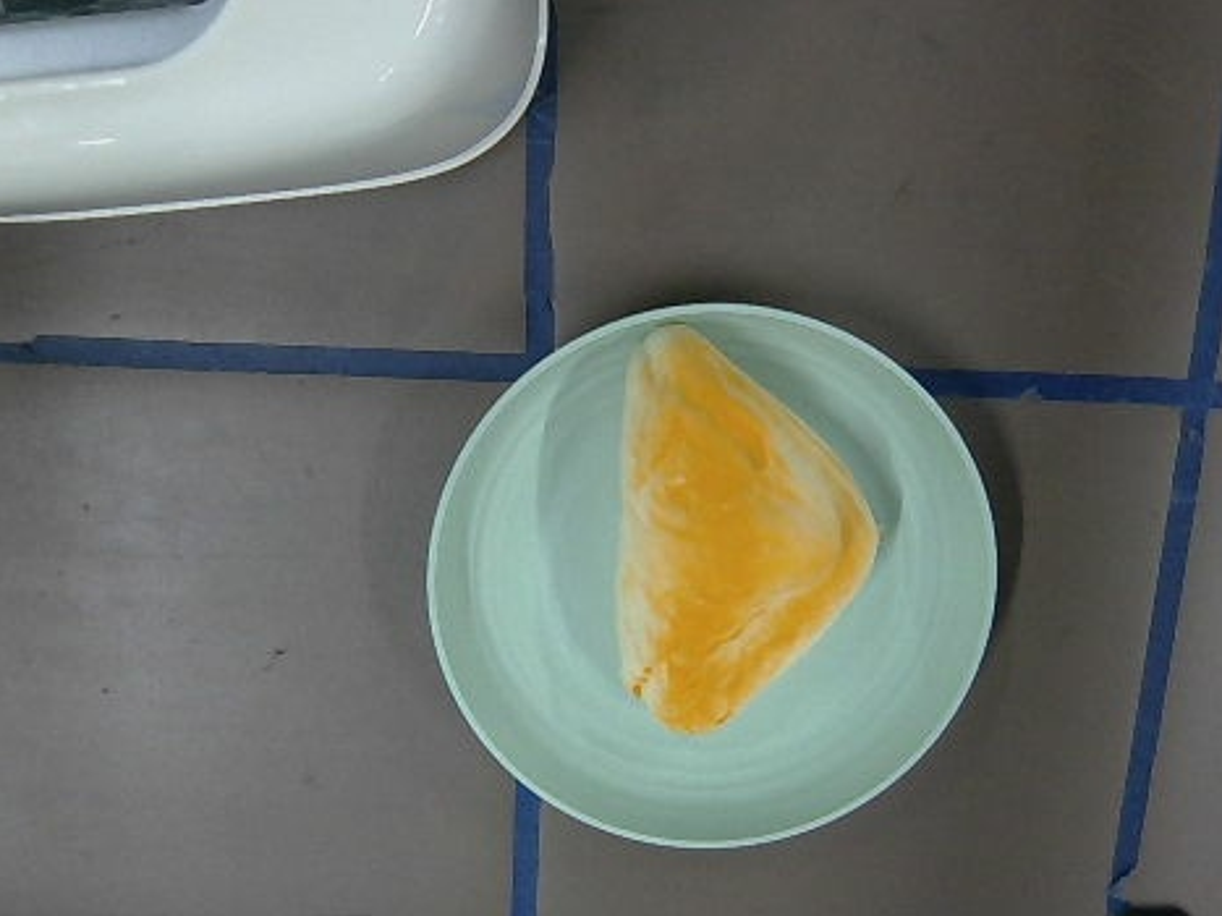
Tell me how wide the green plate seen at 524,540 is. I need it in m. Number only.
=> 0.199
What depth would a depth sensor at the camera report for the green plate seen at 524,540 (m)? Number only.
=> 0.434
